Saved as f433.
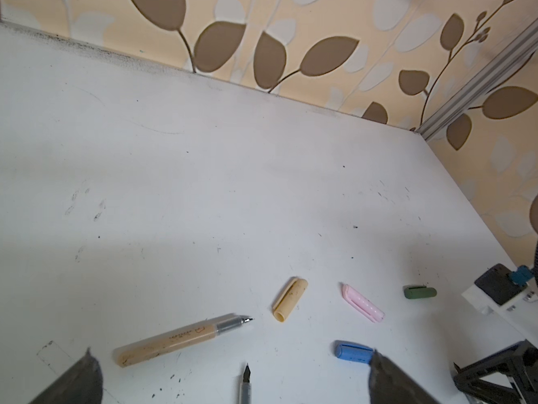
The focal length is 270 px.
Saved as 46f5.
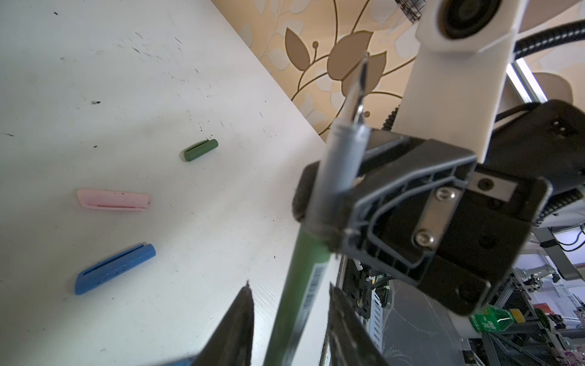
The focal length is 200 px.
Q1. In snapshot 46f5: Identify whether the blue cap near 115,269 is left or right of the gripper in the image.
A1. I'm going with left.

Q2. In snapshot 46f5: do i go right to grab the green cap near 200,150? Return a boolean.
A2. False

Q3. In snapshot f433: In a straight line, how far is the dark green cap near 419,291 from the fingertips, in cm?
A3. About 39.5cm.

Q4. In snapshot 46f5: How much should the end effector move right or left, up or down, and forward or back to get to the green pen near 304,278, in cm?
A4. Should be 0.4cm right, 3.4cm up and 1.7cm back.

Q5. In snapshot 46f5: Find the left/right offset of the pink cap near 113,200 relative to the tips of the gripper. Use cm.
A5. 18.0cm left, more or less.

